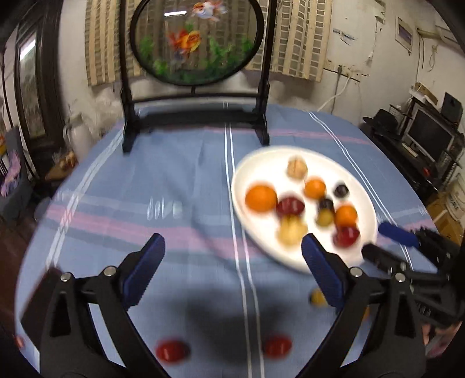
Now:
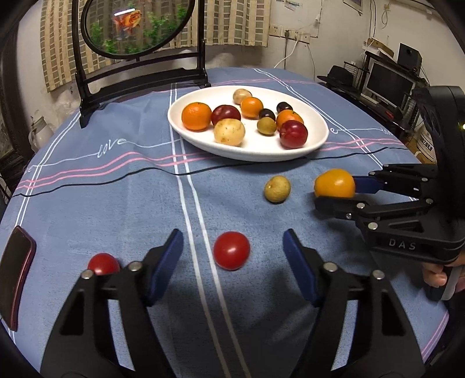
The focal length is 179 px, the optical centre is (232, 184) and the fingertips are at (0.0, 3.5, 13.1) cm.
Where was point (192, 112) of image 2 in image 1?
[258, 199]
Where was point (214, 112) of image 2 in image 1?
[280, 203]
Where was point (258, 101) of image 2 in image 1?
[322, 185]
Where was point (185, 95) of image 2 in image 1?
[247, 159]
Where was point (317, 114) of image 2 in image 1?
[368, 199]
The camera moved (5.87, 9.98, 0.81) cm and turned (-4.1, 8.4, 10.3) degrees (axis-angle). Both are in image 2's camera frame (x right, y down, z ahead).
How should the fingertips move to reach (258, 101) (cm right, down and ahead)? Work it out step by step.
Match in image 1: (322, 185)
Lens distortion: too large to triangulate
Depth by eye ~ 27.3 cm
Right of the camera ~ 4.4 cm
Down from the camera ~ -13.8 cm
From the fingertips = (right, down, depth) - fingertips = (4.4, -13.8, 27.3) - (0.0, 3.5, 13.1) = (4.4, -17.3, 14.2) cm
Between the fingers? no
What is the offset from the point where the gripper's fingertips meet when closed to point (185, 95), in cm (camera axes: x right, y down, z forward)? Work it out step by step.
Match in image 1: (247, 159)
Lens distortion: too large to triangulate
Depth by eye ~ 29.2 cm
Right of the camera ~ -8.6 cm
Down from the camera ~ -16.3 cm
From the fingertips = (right, down, depth) - fingertips = (-8.6, -16.3, 29.2) - (0.0, 3.5, 13.1) = (-8.6, -19.8, 16.1) cm
Between the fingers? no
